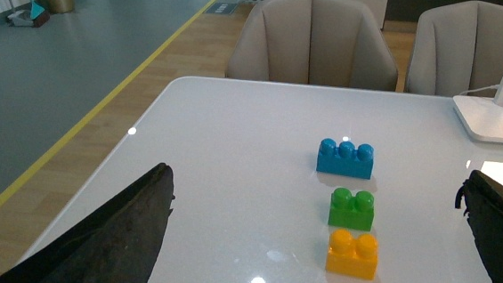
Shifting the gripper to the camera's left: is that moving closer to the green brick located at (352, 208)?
no

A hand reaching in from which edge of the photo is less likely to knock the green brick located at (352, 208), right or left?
left

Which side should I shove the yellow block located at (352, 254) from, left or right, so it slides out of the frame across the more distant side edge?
right

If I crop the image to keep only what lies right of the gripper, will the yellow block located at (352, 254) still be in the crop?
yes

